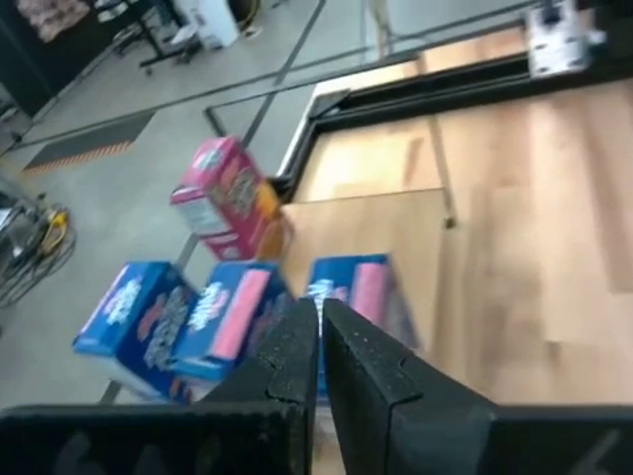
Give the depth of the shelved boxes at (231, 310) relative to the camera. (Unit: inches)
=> ~8.7 inches
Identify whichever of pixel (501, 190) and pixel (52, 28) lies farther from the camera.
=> pixel (52, 28)
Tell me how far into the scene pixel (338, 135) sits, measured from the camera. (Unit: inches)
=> ~24.4 inches
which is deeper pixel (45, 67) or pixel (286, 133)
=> pixel (45, 67)
